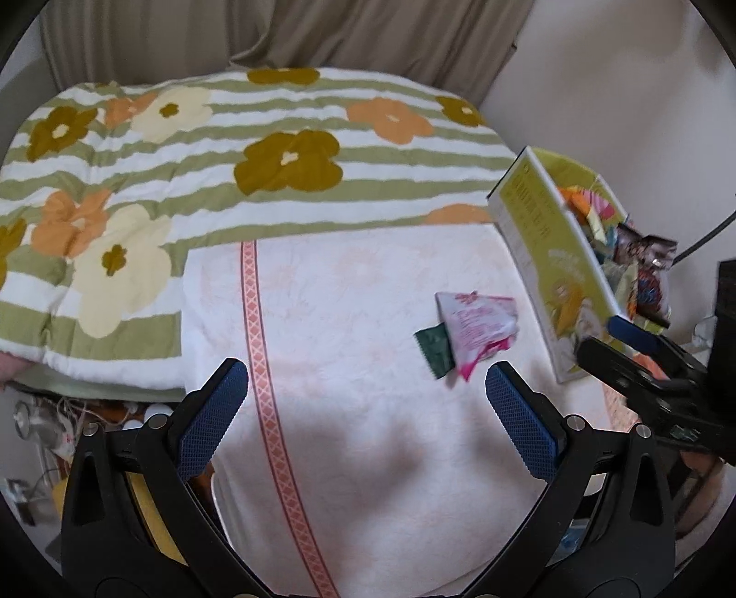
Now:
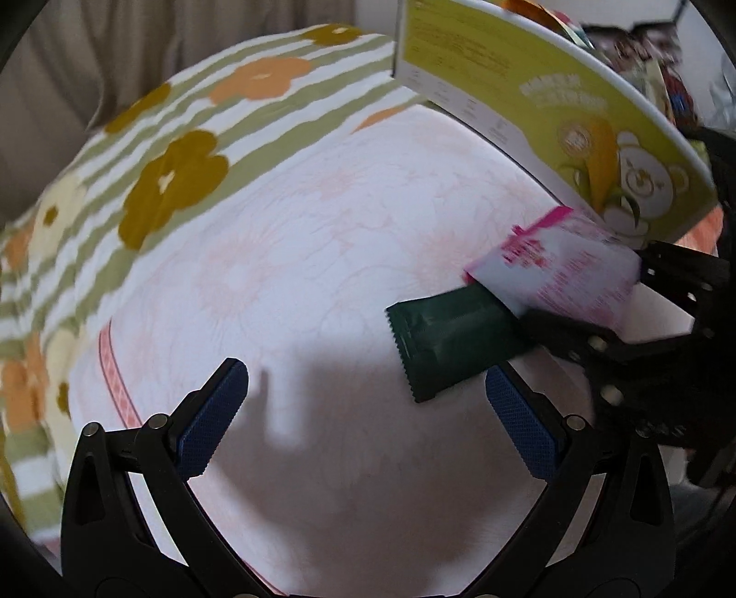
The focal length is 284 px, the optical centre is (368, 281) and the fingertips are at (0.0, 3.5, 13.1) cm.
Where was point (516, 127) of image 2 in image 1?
[535, 269]
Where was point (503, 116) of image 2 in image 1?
[532, 260]
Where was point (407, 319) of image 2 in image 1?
[426, 338]
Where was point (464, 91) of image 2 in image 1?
[519, 234]
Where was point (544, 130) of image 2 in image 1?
[548, 278]
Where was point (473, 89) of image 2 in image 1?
[525, 236]
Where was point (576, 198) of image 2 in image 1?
[548, 324]
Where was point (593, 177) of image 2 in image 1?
[562, 316]
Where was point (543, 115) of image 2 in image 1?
[551, 270]
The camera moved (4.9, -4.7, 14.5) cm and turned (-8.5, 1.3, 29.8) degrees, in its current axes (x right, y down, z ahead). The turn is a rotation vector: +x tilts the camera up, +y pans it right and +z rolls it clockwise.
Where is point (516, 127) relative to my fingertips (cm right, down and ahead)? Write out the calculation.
Same point in image 1: (535, 269)
Lens distortion: too large to triangulate
Estimated depth ≈ 18.3 cm
Right of the camera ≈ 12.0 cm
Down from the camera ≈ -12.5 cm
Offset = (right, down, depth) - fingertips = (12.0, -12.5, 18.3) - (0.0, 3.5, 13.1) = (12.0, -16.0, 5.2) cm
Between the fingers? no
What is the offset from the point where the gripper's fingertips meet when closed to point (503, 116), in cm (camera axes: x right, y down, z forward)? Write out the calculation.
Same point in image 1: (532, 260)
Lens distortion: too large to triangulate
Estimated depth ≈ 18.6 cm
Right of the camera ≈ 11.1 cm
Down from the camera ≈ -13.6 cm
Offset = (right, down, depth) - fingertips = (11.1, -13.6, 18.6) - (0.0, 3.5, 13.1) = (11.1, -17.1, 5.5) cm
Between the fingers? no
